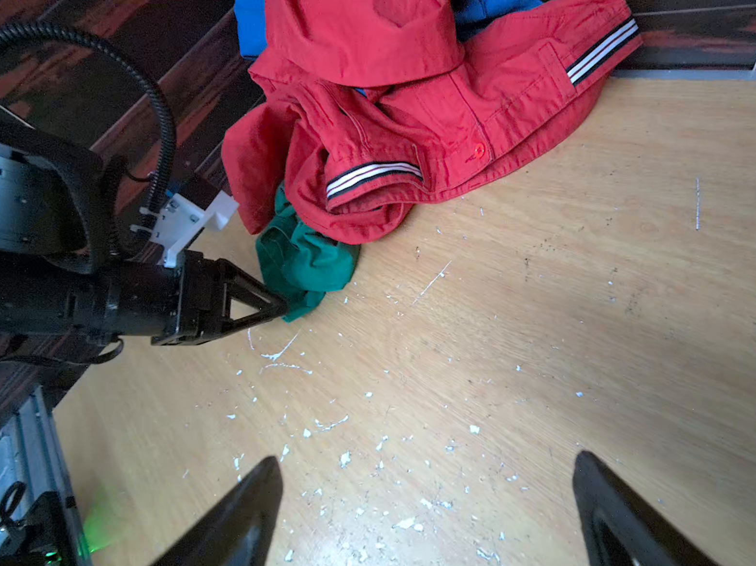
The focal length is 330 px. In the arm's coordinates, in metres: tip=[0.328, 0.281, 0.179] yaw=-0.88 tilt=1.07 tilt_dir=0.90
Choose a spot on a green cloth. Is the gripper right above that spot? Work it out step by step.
Green cloth: pixel (306, 264)
Spot straight below the gripper: (499, 488)
Offset right in the picture: about -0.179 m
Offset up in the picture: about 0.205 m
Picture right, in the arm's axes = (cos(yaw), sin(yaw)) = (cos(-0.88), sin(-0.88)) = (0.637, -0.771)
Picture up, in the arm's axes = (-sin(yaw), cos(yaw)) = (0.771, 0.637)
Move = offset right * picture right + offset up * picture up = -0.179 * (0.637, -0.771) + 0.205 * (0.771, 0.637) = (0.044, 0.269) m
New position = tip + move = (0.328, 0.281) + (0.044, 0.269) = (0.372, 0.550) m
Length of the move = sqrt(0.044^2 + 0.269^2) = 0.273 m
Lined up (within 0.02 m)? 0.273 >= 0.02, so no
